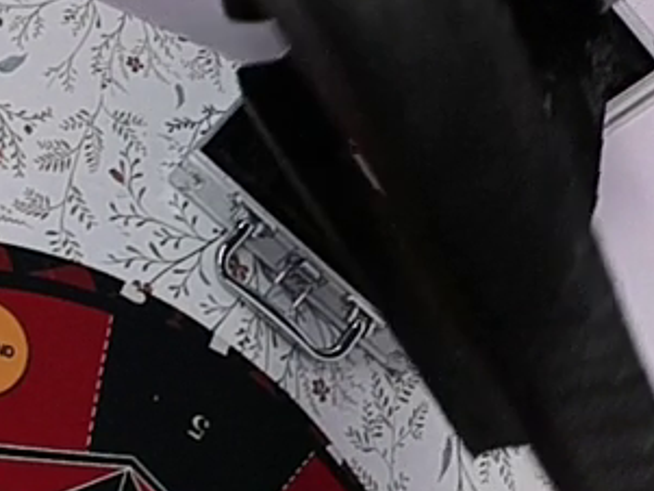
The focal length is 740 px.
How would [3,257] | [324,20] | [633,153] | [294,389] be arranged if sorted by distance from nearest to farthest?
1. [324,20]
2. [3,257]
3. [294,389]
4. [633,153]

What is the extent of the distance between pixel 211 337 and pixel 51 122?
0.160 meters

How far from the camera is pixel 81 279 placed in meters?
0.375

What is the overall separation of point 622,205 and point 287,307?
40.5 centimetres

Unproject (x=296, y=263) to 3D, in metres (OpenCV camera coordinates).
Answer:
(-0.019, 0.012, 0.472)

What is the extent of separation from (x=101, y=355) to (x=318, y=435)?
0.456 feet

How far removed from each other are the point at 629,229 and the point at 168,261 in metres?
0.469

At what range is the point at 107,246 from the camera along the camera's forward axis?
40.1 cm

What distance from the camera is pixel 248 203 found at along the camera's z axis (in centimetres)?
44.5

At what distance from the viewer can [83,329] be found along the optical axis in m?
0.360

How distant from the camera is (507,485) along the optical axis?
0.517 metres

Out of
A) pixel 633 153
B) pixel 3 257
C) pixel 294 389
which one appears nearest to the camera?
pixel 3 257

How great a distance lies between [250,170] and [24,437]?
0.719ft

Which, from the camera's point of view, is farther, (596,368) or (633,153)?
(633,153)

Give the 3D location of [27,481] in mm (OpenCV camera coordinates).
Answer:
(-135, 102, 299)

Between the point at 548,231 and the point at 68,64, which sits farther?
the point at 68,64

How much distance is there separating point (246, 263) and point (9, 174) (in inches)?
6.18

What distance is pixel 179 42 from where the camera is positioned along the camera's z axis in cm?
53.5

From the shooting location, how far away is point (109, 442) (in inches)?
13.29

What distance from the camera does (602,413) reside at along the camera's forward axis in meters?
0.054

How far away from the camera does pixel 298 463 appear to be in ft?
1.328

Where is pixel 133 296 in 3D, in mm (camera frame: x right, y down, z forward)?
(-105, 27, 391)

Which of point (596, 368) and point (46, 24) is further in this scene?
point (46, 24)
